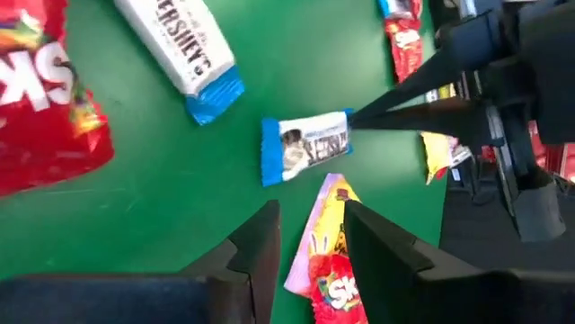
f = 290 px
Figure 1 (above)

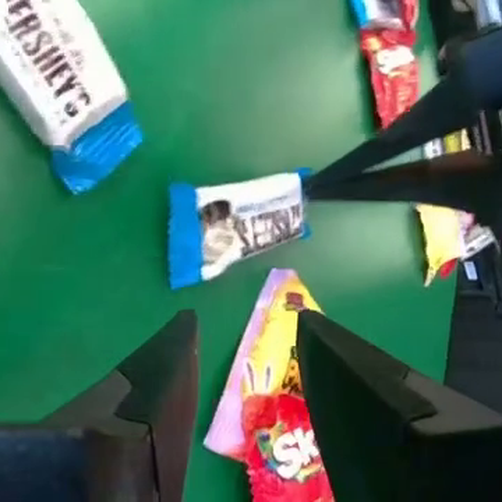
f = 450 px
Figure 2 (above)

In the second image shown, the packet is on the left.
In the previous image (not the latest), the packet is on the left.
